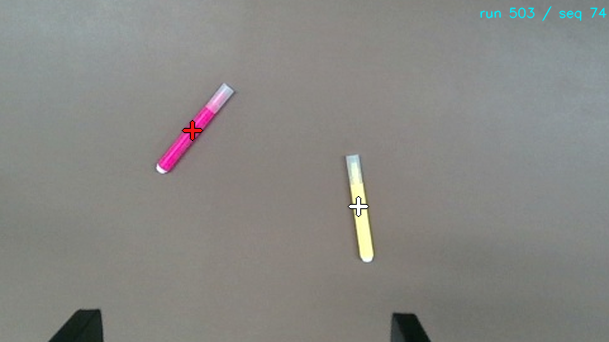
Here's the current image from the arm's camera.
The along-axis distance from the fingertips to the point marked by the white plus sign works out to 17 inches.
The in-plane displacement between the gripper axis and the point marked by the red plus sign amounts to 4 inches to the left and 1 inch up.
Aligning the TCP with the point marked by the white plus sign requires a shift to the right.
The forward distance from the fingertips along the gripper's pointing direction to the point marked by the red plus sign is 17 inches.
